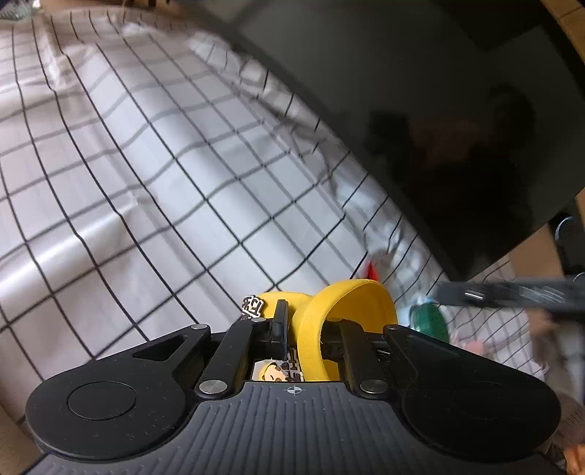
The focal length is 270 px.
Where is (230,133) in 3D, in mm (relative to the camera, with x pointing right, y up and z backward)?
(-65, 110, -262)

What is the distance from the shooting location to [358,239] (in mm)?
306

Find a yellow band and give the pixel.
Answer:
(343, 311)

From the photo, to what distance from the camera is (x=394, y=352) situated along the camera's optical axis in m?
0.08

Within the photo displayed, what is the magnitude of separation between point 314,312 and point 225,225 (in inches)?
5.92

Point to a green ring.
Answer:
(431,322)

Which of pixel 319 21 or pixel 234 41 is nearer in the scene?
pixel 319 21

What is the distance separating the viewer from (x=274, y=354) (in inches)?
3.69

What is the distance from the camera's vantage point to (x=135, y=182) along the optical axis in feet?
0.68

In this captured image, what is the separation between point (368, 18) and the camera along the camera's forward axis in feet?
0.84

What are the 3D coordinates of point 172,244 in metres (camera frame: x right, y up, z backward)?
(-0.098, -0.005, -0.205)

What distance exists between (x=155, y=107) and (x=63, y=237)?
0.15 meters

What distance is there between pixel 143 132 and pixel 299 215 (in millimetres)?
174

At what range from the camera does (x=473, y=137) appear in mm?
277

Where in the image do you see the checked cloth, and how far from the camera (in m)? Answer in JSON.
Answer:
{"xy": [146, 182], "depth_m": 0.216}

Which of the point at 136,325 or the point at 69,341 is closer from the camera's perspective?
the point at 69,341

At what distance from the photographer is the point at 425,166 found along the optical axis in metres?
0.32

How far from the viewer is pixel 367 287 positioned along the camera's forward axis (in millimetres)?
131

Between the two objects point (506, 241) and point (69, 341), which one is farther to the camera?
point (506, 241)

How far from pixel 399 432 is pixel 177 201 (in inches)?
9.10
